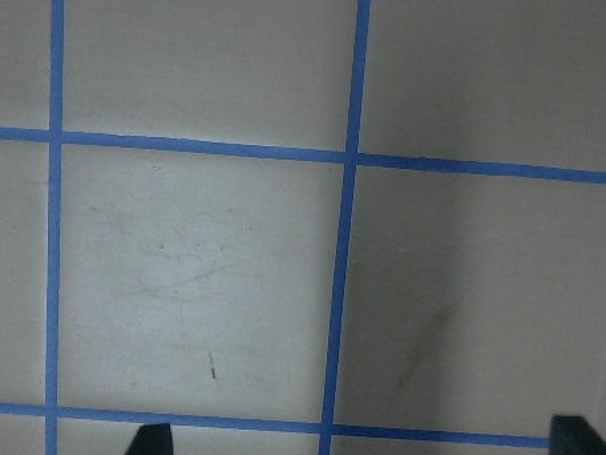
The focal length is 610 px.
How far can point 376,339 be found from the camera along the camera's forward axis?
533mm

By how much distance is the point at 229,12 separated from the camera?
1.575 feet

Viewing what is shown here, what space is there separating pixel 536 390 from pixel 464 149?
224 mm

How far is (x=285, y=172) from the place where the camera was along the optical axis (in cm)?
50.4

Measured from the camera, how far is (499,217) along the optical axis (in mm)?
513

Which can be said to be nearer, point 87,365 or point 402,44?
point 402,44

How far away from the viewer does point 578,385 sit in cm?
54.3

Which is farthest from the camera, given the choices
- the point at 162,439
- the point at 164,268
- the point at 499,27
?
the point at 164,268

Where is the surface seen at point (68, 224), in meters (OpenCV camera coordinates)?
(-0.194, -0.003, 0.512)

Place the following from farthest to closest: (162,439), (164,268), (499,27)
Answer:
(164,268)
(499,27)
(162,439)

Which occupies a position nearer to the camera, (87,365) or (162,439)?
(162,439)

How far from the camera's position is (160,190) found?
0.507m

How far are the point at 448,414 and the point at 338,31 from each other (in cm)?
34.2

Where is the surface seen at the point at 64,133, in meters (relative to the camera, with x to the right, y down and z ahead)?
(-0.193, -0.076, 0.498)

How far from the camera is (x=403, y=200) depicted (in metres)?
0.509

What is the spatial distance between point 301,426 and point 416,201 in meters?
0.222

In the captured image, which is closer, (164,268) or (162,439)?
(162,439)

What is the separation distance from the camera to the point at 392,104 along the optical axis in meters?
0.494

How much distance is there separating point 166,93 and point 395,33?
0.619 feet

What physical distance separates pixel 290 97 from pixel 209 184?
0.318 ft

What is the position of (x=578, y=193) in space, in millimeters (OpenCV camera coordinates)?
(230, -28, 510)

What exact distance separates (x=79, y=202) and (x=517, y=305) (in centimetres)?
38.0

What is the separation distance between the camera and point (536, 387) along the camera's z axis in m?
0.543
